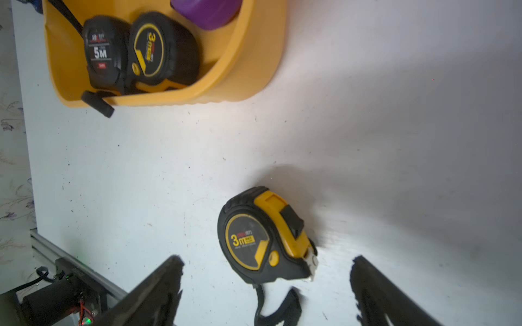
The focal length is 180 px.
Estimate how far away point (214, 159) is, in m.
0.179
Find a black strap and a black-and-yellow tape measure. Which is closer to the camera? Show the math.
Black strap: pixel (287, 314), depth ~ 15.3 cm
Black-and-yellow tape measure: pixel (269, 249), depth ~ 12.0 cm
Compare the depths: 12.0 < 15.3
Closer: black-and-yellow tape measure
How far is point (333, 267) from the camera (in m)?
0.137
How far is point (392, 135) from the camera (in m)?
0.113
